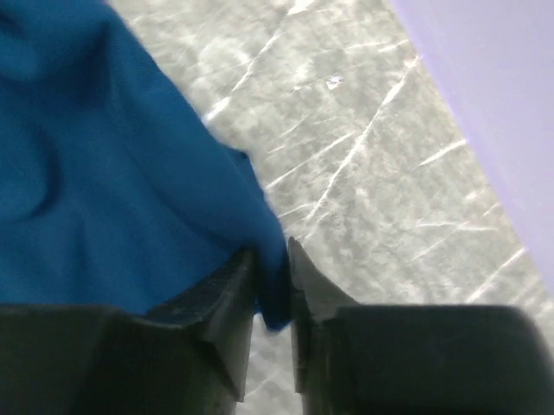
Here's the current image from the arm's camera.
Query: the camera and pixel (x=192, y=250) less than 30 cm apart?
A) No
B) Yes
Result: B
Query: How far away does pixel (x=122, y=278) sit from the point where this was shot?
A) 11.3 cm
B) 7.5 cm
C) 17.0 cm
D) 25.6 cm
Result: C
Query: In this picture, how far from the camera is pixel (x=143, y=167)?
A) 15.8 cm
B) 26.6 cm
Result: A
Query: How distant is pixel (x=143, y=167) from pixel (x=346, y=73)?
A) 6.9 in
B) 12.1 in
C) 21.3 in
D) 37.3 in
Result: A
